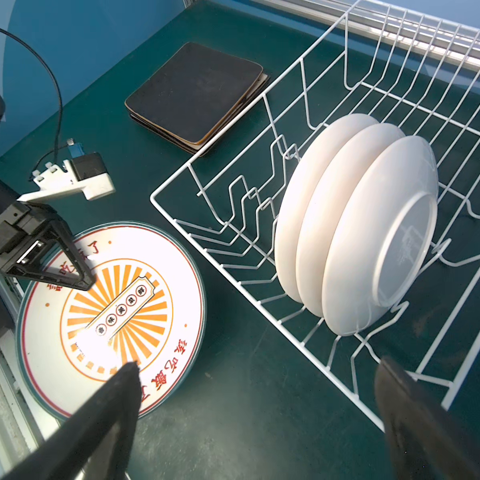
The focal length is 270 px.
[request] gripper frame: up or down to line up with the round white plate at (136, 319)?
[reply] down
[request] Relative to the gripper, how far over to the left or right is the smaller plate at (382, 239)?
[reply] right 4.3 inches
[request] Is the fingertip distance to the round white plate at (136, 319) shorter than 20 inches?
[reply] yes
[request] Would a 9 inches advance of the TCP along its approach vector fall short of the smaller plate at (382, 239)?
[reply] no
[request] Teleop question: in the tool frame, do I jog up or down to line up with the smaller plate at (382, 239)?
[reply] down
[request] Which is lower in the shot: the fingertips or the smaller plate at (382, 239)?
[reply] the fingertips
